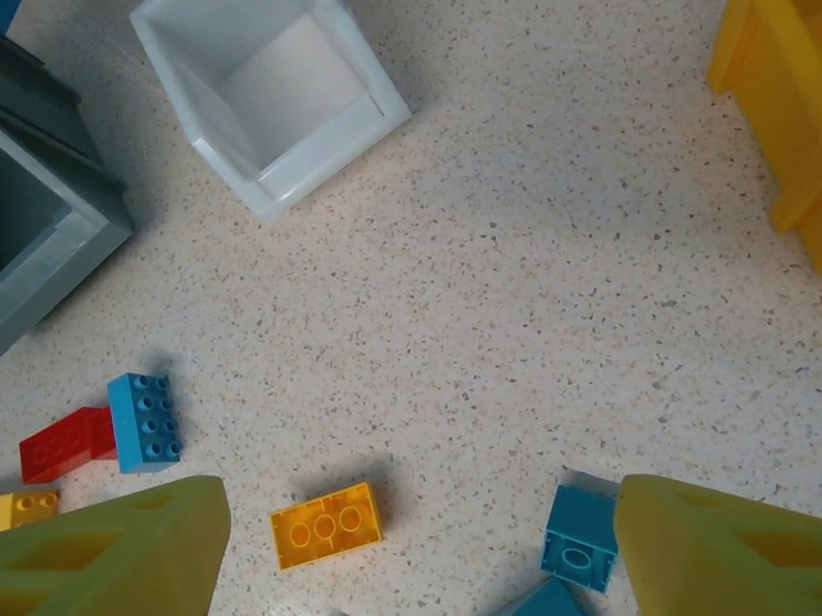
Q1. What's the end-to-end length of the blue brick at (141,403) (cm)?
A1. Approx. 6.4 centimetres.

